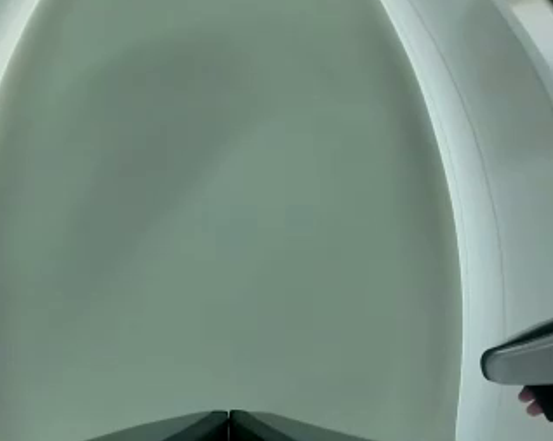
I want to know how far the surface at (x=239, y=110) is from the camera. 36.2 centimeters
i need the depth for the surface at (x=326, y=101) 40.8 centimeters
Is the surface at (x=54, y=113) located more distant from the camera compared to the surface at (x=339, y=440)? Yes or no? yes
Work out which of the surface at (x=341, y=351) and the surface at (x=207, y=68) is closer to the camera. the surface at (x=341, y=351)
